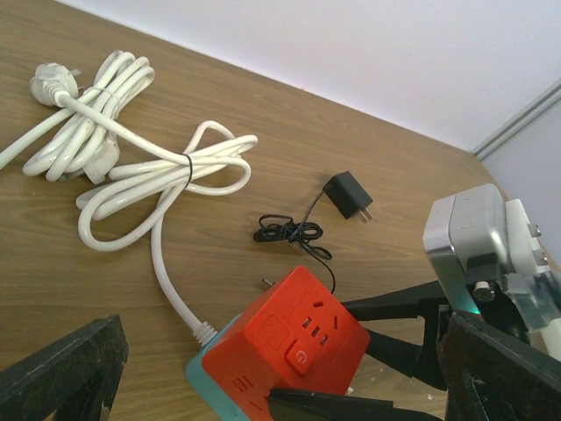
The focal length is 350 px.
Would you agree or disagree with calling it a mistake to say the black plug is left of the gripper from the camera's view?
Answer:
Agree.
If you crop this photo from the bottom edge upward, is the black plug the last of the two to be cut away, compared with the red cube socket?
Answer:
Yes.
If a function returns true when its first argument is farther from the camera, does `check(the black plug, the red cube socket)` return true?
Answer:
Yes.
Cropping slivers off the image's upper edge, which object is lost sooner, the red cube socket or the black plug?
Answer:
The black plug.
